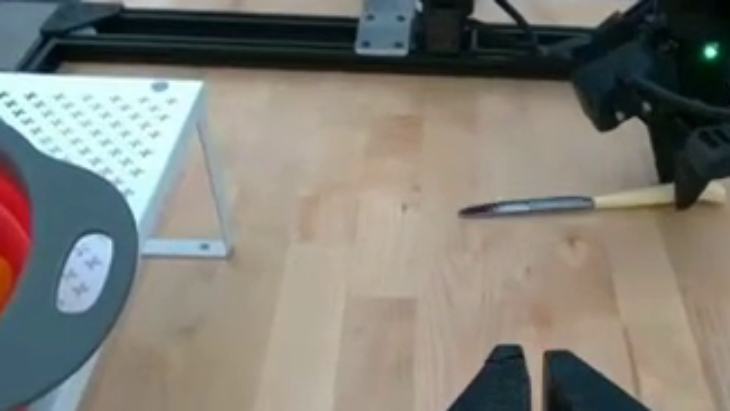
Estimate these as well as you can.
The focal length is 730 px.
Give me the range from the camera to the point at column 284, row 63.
0.716 m.
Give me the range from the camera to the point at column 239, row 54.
0.719 m.
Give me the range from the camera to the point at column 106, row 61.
0.728 m.
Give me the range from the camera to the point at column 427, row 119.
0.649 m.
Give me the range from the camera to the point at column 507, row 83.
0.689 m.
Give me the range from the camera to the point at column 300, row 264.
0.523 m.
